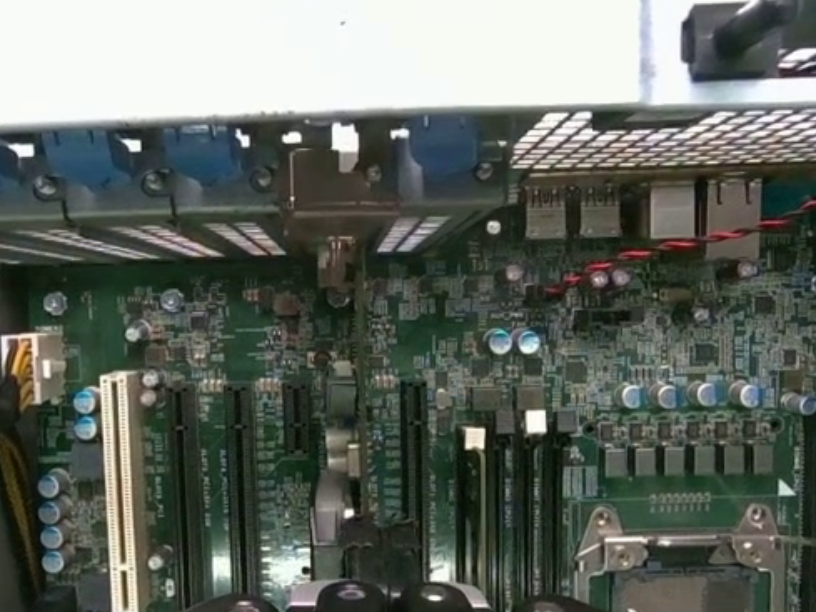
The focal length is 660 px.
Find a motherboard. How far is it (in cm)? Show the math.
Location: (593, 441)
Edge pixels: (40, 409), (807, 444)
Apparent size = √((807 - 40)² + (444 - 409)²) = 768 px
Actual size ≈ 27.5 cm
Distance = focal length · actual size / apparent size = 660 · 27.5 / 768 = 23.6 cm
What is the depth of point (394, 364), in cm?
23.2
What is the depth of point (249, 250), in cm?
20.1
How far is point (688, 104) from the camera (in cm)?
8.2
